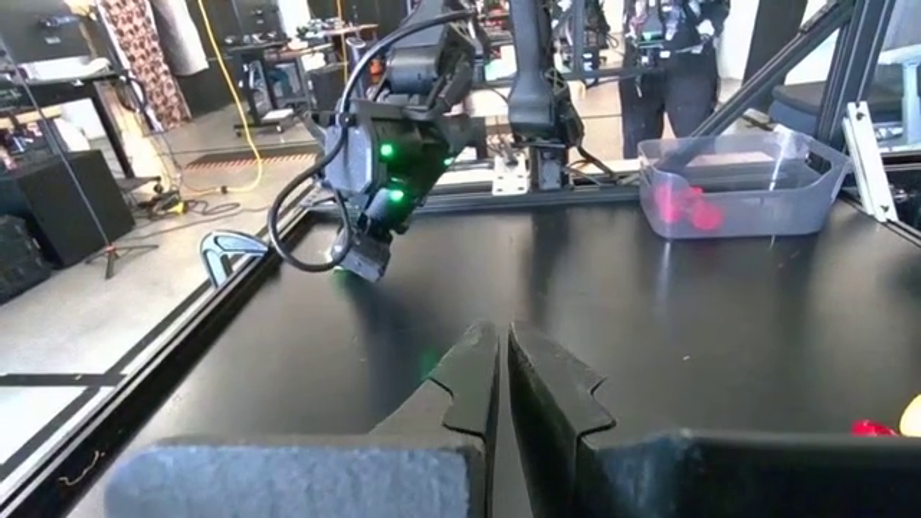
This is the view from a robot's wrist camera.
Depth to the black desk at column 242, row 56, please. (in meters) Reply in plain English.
The range from the camera to the black desk at column 242, row 56 is 4.450 metres.
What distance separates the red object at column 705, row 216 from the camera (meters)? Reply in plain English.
The red object at column 705, row 216 appears at a camera distance of 0.510 metres.
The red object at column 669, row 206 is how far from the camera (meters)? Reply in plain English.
The red object at column 669, row 206 appears at a camera distance of 0.513 metres.
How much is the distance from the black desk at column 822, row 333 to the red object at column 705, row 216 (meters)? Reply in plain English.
The estimated distance from the red object at column 705, row 216 to the black desk at column 822, row 333 is 0.178 metres.
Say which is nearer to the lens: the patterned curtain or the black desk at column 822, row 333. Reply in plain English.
Of the two, the patterned curtain and the black desk at column 822, row 333, the one nearest the camera is the black desk.
